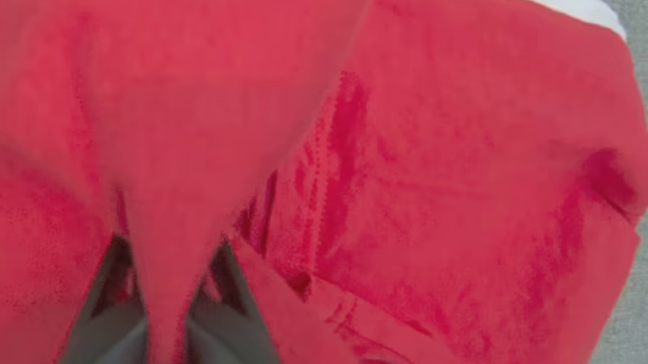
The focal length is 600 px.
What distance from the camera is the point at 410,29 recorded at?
0.223 m

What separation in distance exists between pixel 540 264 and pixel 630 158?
46 mm

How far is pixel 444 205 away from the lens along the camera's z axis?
230mm

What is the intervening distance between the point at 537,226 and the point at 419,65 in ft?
0.239

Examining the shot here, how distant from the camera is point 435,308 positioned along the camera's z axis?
9.32 inches

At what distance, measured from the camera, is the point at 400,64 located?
0.221m

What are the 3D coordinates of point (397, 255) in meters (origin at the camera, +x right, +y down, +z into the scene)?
(0.024, 0.026, 0.228)

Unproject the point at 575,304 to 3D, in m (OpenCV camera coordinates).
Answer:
(0.084, 0.043, 0.242)

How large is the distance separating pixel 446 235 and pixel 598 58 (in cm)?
7.9

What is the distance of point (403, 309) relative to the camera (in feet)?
0.765

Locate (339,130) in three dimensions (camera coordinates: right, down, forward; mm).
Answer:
(5, -18, 215)

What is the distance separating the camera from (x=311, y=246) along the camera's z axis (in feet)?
0.698

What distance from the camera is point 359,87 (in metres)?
0.216

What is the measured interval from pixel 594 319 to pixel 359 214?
0.092 metres

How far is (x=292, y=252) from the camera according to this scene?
20.9 centimetres

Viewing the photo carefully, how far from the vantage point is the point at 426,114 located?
8.71 inches
